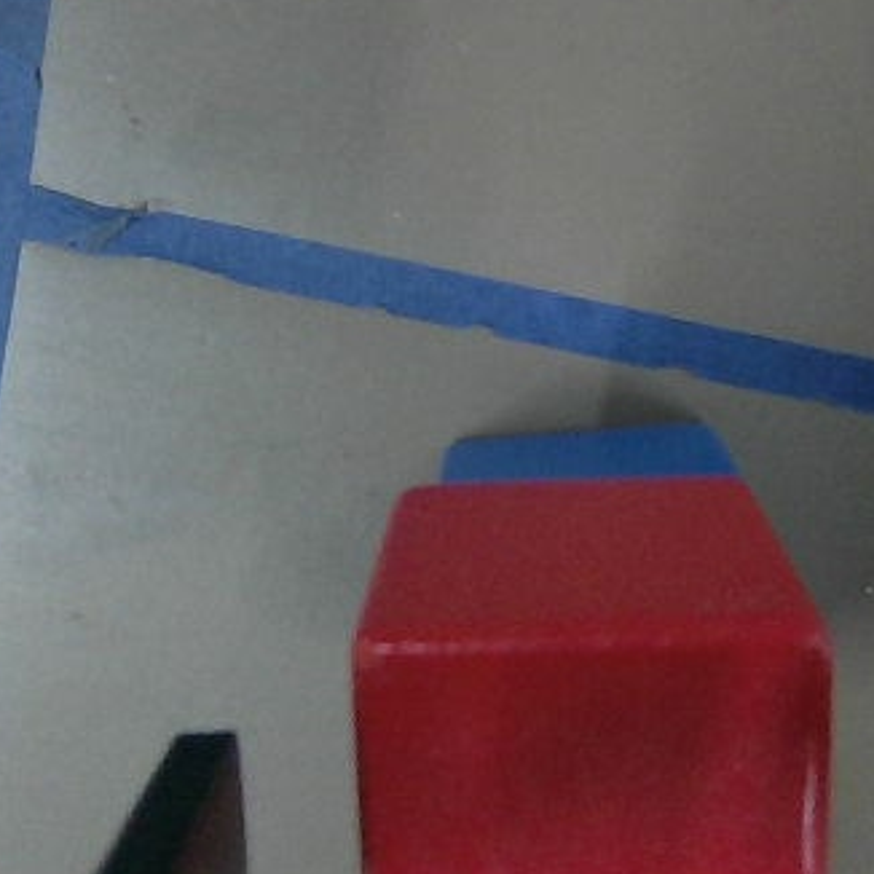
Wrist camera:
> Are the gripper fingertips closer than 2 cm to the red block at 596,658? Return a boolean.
False
